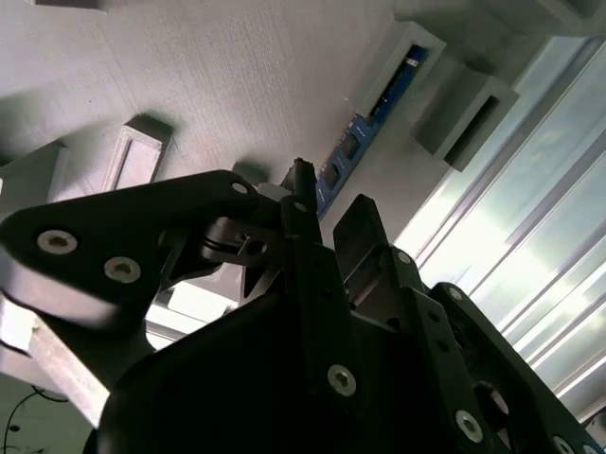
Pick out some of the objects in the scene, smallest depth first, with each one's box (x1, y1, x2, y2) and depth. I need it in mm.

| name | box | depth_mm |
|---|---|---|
| gray rectangular block | [350, 18, 446, 116] | 135 |
| gray rectangular block | [415, 67, 518, 171] | 142 |
| blue RAM module | [316, 45, 427, 219] | 147 |
| gray rectangular block | [0, 143, 68, 219] | 154 |
| gray rectangular block | [101, 116, 172, 192] | 155 |

